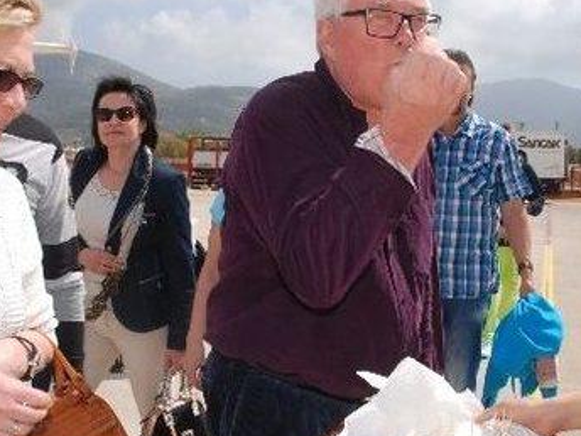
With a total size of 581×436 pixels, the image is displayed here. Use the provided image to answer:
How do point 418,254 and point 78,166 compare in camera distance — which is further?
point 78,166

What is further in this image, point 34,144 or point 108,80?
point 108,80

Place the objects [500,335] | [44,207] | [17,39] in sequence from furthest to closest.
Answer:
[500,335]
[44,207]
[17,39]

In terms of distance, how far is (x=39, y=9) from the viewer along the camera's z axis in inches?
85.0

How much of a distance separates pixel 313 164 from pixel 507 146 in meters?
3.64

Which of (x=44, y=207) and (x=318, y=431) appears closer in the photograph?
(x=318, y=431)

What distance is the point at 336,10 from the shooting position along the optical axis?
2210 mm

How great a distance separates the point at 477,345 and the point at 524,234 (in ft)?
3.02

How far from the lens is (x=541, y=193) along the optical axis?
19.3ft

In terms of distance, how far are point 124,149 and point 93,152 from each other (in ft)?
0.84

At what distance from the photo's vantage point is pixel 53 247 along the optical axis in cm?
354

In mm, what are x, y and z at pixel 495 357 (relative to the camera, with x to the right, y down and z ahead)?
(1043, 708, 4627)

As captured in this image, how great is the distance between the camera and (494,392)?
5.10 m

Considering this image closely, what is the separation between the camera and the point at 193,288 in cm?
451

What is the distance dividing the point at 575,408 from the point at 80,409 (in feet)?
3.81

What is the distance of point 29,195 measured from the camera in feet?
11.2

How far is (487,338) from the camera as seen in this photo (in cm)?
612

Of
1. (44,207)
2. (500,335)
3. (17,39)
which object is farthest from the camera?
(500,335)

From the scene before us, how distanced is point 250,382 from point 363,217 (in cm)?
62

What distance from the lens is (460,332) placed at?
5.21m

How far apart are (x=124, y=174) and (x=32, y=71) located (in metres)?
2.73

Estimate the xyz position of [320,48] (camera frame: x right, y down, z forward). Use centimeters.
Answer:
(7, -43, 231)

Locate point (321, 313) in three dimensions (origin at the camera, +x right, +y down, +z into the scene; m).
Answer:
(0.07, 0.23, 2.16)
